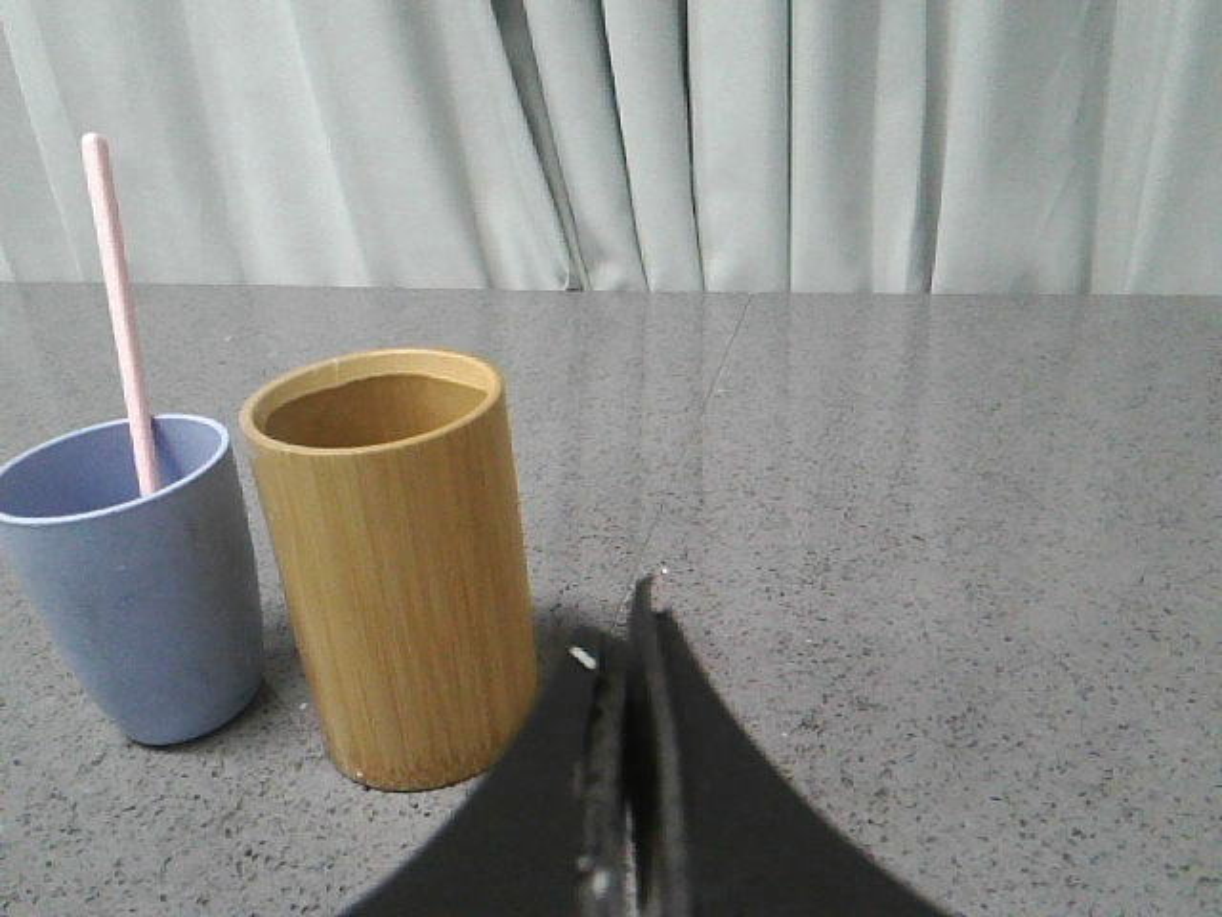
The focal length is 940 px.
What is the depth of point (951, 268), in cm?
73.5
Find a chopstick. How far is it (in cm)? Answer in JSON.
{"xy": [121, 304], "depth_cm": 35.0}
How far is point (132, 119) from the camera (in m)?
0.853
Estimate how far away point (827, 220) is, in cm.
74.0
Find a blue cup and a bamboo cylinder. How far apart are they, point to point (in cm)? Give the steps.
Blue cup: pixel (132, 575), depth ~ 30.6 cm
Bamboo cylinder: pixel (394, 562), depth ~ 28.1 cm
Gap in the image plane ~ 9.0 cm
Depth gap = 30.6 - 28.1 = 2.5 cm
Straight-line distance = sqrt(gap in the image plane**2 + depth gap**2) = sqrt(9.0**2 + 2.5**2) = 9.3 cm
